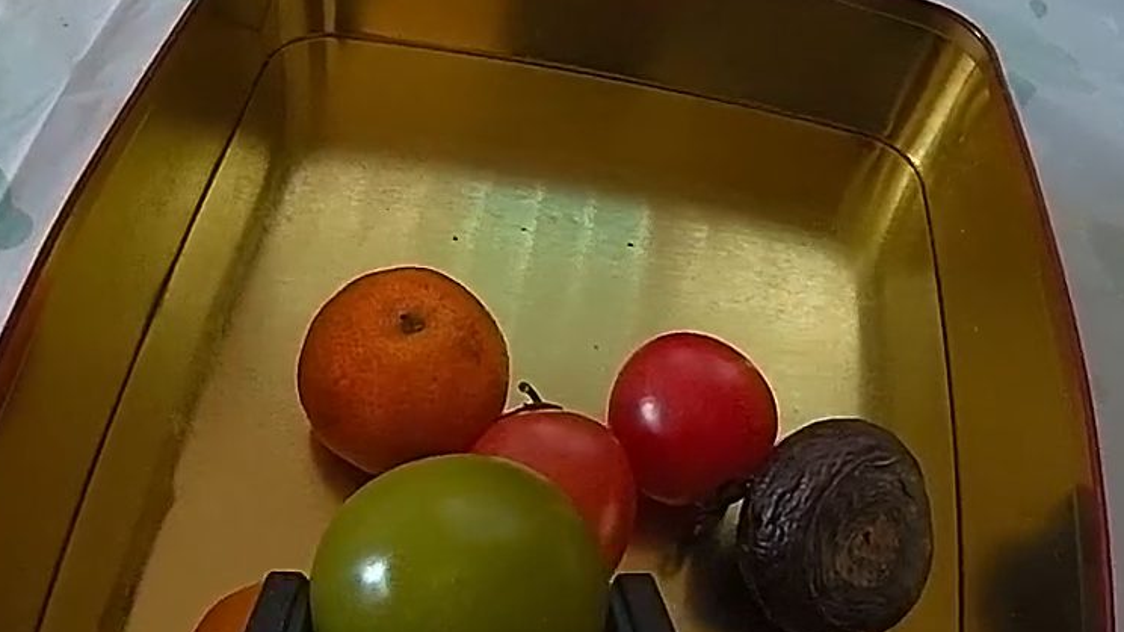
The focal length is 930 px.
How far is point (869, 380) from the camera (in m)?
0.193
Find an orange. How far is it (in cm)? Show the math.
Location: (401, 368)
Edges: (297, 393), (503, 339)
Span in the image = √((503 - 297)² + (393 - 339)²) = 213 px
True span ≈ 3.7 cm
Distance = focal length × true span / span in the image = 930 × 3.7 / 213 = 16.2 cm
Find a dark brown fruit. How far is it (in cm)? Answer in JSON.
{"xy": [837, 519], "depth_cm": 14.6}
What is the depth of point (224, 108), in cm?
20.4
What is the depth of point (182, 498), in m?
0.171
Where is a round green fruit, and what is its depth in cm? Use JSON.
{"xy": [460, 579], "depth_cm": 9.9}
